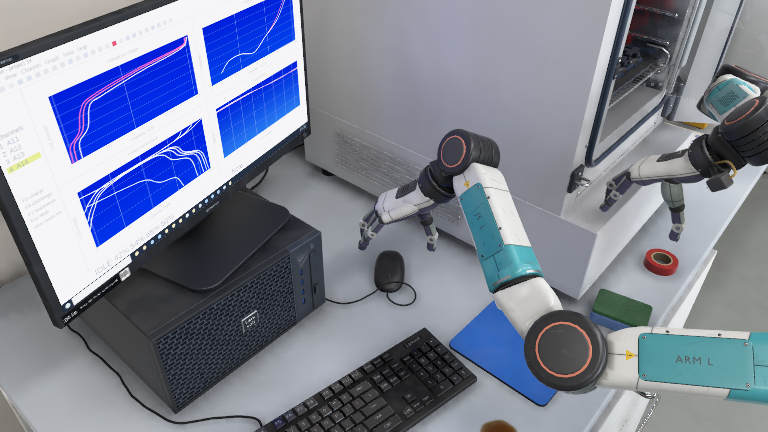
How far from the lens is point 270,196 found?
1383mm

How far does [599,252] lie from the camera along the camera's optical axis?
3.490 feet

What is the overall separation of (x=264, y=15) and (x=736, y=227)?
8.686 feet

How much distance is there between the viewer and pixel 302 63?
105.4 centimetres

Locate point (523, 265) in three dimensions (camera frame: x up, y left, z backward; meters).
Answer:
(-0.065, -0.182, -0.781)

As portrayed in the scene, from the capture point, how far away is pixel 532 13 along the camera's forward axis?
89.9 centimetres

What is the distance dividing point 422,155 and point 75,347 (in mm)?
716

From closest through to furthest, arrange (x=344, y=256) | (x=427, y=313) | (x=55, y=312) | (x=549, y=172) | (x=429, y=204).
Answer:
(x=55, y=312)
(x=429, y=204)
(x=549, y=172)
(x=427, y=313)
(x=344, y=256)

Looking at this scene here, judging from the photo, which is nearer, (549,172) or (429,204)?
(429,204)

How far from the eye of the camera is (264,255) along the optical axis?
956 millimetres

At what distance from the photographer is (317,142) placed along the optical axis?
1.41m

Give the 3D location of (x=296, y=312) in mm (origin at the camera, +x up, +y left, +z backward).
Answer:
(-169, 153, -1046)

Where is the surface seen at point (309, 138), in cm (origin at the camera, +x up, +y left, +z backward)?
(18.4, 17.7, -141.9)

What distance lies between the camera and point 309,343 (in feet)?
3.39

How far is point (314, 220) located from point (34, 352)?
577 millimetres

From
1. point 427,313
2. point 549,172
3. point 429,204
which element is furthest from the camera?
point 427,313

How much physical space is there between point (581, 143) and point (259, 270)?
21.69 inches

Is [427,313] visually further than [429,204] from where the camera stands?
Yes

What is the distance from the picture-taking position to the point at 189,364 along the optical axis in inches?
35.14

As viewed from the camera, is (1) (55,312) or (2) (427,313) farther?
(2) (427,313)

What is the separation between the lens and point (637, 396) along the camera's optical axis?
50.97 inches

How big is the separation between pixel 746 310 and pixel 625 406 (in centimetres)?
153.8

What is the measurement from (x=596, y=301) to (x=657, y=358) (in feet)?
1.34
